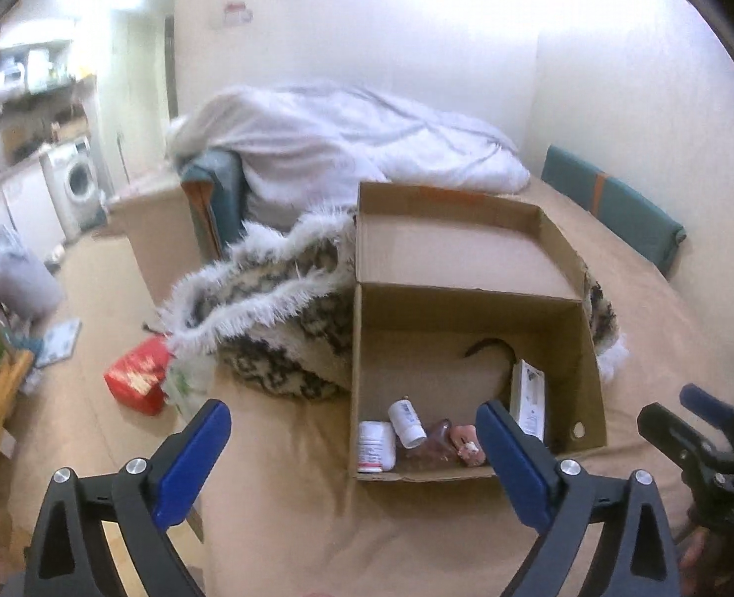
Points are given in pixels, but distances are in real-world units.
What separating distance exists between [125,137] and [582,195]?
375.7cm

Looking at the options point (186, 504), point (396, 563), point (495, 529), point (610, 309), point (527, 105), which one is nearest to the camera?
point (186, 504)

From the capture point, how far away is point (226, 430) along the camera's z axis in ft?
0.321

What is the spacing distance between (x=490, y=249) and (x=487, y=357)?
14.1 cm

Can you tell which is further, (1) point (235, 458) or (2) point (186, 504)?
(1) point (235, 458)

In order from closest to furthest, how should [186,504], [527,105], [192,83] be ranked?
[186,504] < [192,83] < [527,105]

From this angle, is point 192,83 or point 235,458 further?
point 192,83

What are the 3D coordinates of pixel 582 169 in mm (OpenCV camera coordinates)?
(1064, -645, 1129)

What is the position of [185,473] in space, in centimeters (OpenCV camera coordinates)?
(-5.2, 5.0, 6.6)

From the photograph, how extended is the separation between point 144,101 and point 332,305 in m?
3.281

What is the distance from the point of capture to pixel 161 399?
0.746 m

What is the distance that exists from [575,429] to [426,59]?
179.5 cm

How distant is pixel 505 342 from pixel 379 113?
4.243ft

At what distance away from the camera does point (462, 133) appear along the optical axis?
131.8 centimetres

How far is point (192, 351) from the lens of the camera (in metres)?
0.335

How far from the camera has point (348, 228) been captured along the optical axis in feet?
1.124

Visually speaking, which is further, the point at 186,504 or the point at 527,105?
the point at 527,105

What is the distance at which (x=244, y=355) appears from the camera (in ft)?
1.114

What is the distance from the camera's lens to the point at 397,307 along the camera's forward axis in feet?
1.097

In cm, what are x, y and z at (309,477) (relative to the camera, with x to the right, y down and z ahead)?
(-5.9, 18.8, 27.9)

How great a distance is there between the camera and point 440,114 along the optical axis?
1450 millimetres

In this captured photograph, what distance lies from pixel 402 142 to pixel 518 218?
0.764 metres

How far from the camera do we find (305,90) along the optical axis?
3.915ft
